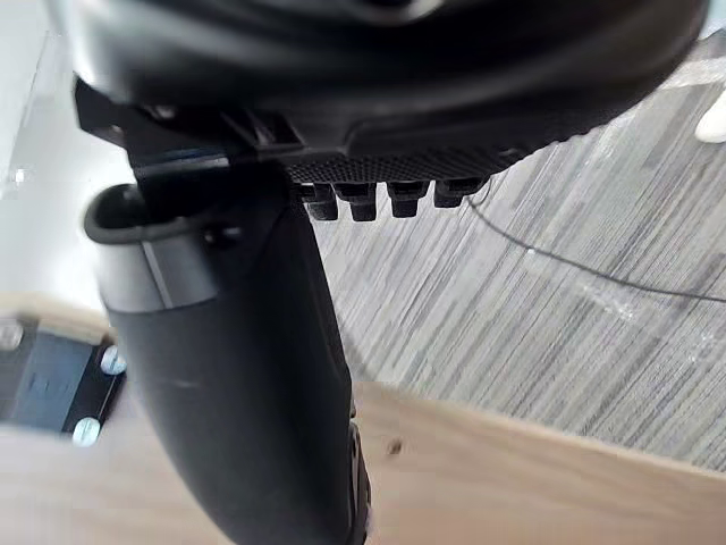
[request] distance camera the spot at (669, 114)
[reply] Looks like 30.8 in.
[request] What's the depth to the spot at (478, 165)?
[reply] The spot at (478, 165) sits about 2.5 in away.
[request] What is the depth value of the spot at (433, 291)?
[reply] About 50.9 in from the camera.
[request] The spot at (472, 335) or the spot at (676, 149), which one's closer?
[reply] The spot at (676, 149), I think.
[request] Give the depth of the spot at (245, 508) relative to the camera.
[reply] Roughly 2.5 in.
[request] From this vantage point, how far off is the spot at (351, 42)?
[reply] Somewhere near 1.5 in.
[request] Please compute the straight-line distance between the spot at (433, 291) and the spot at (472, 335).
[reply] 11.2 in
